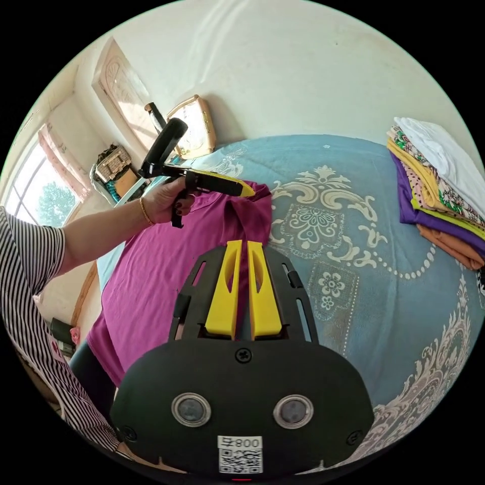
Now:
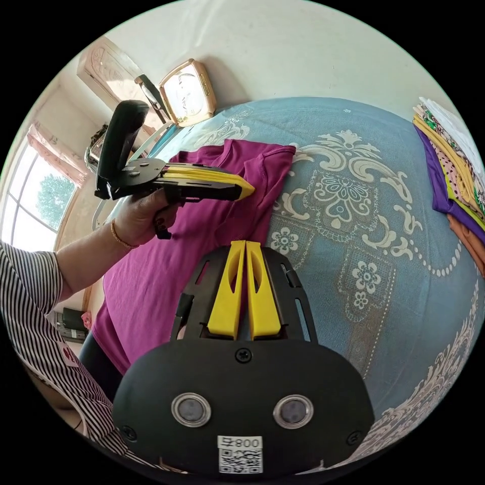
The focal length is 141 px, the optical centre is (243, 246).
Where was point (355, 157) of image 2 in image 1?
[327, 189]
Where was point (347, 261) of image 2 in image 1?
[313, 273]
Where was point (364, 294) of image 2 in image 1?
[329, 298]
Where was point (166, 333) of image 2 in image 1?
[164, 337]
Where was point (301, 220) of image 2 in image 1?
[278, 244]
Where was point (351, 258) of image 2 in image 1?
[317, 271]
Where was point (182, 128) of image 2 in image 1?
[184, 160]
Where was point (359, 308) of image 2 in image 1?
[326, 309]
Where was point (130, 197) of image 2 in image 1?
moved
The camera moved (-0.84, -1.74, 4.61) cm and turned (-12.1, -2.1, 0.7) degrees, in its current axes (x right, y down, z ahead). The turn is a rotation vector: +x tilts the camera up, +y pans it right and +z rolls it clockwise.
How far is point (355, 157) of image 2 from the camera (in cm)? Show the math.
Match in image 1: (327, 189)
Lens distortion: too large to triangulate
Depth ≈ 15.4 cm
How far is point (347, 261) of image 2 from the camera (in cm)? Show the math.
Match in image 1: (313, 273)
Lens distortion: too large to triangulate
Depth ≈ 12.2 cm
